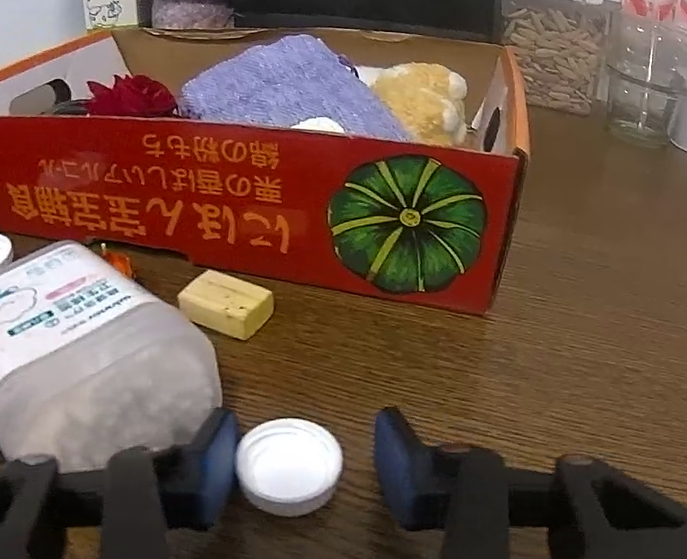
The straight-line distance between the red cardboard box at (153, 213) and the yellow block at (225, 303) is 2.4 inches.
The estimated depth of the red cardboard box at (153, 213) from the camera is 9.3 inches.
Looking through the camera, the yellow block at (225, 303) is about 8.2 inches away.
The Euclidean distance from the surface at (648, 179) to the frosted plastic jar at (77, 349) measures 15.2 inches.
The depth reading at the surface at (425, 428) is 7.0 inches.
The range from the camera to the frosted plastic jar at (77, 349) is 5.3 inches.
